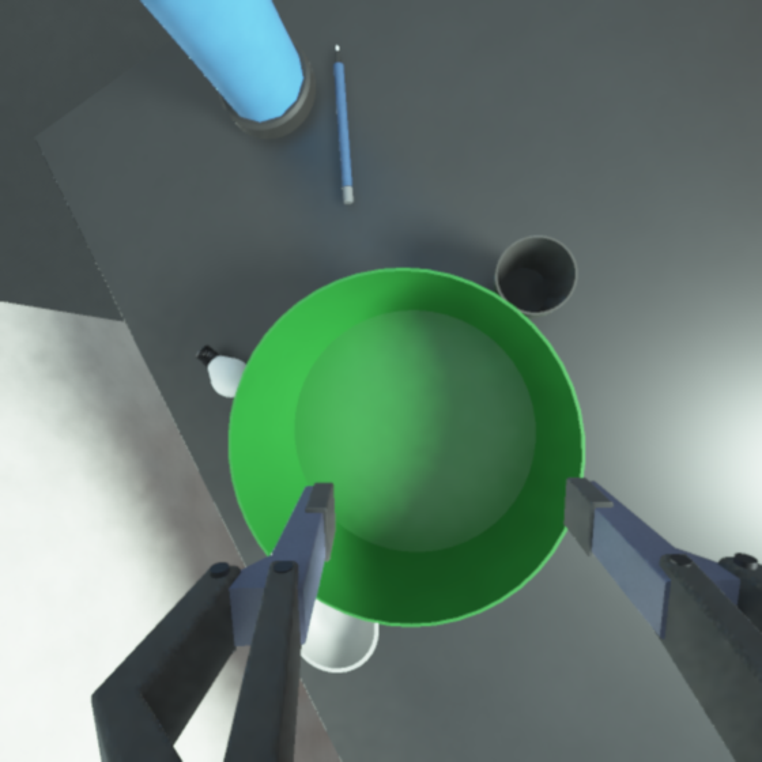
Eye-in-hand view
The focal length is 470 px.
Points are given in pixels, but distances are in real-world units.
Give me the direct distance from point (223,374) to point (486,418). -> Roughly 23.7 centimetres.
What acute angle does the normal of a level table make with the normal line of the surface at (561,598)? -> Roughly 0 deg.
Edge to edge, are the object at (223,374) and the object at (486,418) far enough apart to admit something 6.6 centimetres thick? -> No.
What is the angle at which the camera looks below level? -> Roughly 81 deg.
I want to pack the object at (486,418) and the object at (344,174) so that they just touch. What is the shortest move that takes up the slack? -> Roughly 10.3 centimetres.
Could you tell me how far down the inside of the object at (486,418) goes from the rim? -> Roughly 9.9 centimetres.
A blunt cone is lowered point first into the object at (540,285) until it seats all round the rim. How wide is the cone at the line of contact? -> Roughly 5.5 centimetres.
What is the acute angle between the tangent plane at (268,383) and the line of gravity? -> Roughly 6 deg.
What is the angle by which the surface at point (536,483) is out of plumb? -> Roughly 14 deg.
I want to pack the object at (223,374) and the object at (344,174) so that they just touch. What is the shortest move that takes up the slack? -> Roughly 17.5 centimetres.
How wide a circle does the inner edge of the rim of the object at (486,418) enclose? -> Roughly 24.5 centimetres.
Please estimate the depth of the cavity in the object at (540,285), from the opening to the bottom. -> Roughly 7.0 centimetres.
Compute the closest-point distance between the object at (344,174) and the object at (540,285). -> Roughly 15.1 centimetres.
